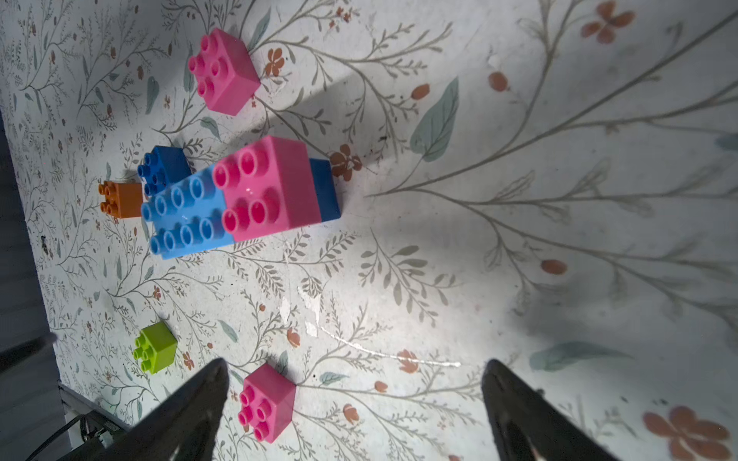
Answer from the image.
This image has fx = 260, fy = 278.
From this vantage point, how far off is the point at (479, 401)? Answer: It's about 12.2 cm away.
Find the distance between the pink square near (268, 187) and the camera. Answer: Close to 9.3 cm.
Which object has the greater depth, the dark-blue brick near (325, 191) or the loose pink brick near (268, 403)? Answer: The loose pink brick is the more distant one.
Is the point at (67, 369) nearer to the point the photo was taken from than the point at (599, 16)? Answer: no
